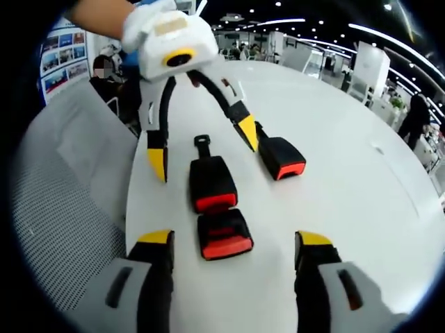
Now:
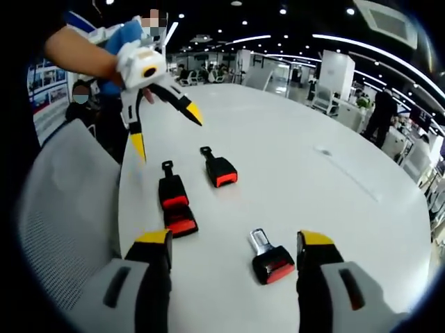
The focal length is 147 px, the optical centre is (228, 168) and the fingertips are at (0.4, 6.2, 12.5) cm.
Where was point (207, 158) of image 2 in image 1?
[260, 137]
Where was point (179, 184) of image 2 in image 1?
[224, 170]
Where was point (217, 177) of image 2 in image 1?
[281, 167]
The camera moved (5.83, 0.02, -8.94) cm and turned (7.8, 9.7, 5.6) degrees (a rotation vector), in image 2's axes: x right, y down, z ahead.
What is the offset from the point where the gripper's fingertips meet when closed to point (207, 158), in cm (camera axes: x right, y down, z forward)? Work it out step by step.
Same point in image 1: (260, 137)
Lens distortion: small
With the camera's turn undone = (260, 137) rotated by (-7.8, -9.7, -5.6) degrees = (232, 156)
Parallax in x = 232 − 207 = 25 px
Pixels from centre = 232 − 228 = 4 px
Depth = (focal length × move right − pixels from centre × move ahead) ÷ parallax = (147 × 5.83 − 4 × (-8.94)) ÷ 25 = (857.01 − (-35.76)) ÷ 25 = 892.77 ÷ 25 = 35.7 cm
Right of the camera = (x − centre x) × depth ÷ focal length = (207 − 228) × 35.7 ÷ 147 = -5.1 cm
Down from the camera = (y − centre y) × depth ÷ focal length = (158 − 168) × 35.7 ÷ 147 = -2.4 cm
Offset = (right, down, depth) − fingertips = (-5.1, -2.4, 35.7) − (0.4, 6.2, 12.5) = (-5.5, -8.6, 23.2) cm
Between the fingers? no
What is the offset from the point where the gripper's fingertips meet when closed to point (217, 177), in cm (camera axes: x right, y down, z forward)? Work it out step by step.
Same point in image 1: (281, 167)
Lens distortion: small
With the camera's turn undone = (281, 167) rotated by (-7.8, -9.7, -5.6) degrees = (255, 183)
Parallax in x = 255 − 217 = 38 px
Pixels from centre = 255 − 228 = 27 px
Depth = (focal length × move right − pixels from centre × move ahead) ÷ parallax = (147 × 5.83 − 27 × (-8.94)) ÷ 38 = (857.01 − (-241.38)) ÷ 38 = 1098.39 ÷ 38 = 28.9 cm
Right of the camera ≈ -2.0 cm
Down from the camera ≈ 1.8 cm
Offset = (right, down, depth) − fingertips = (-2.0, 1.8, 28.9) − (0.4, 6.2, 12.5) = (-2.4, -4.4, 16.4) cm
Between the fingers? no
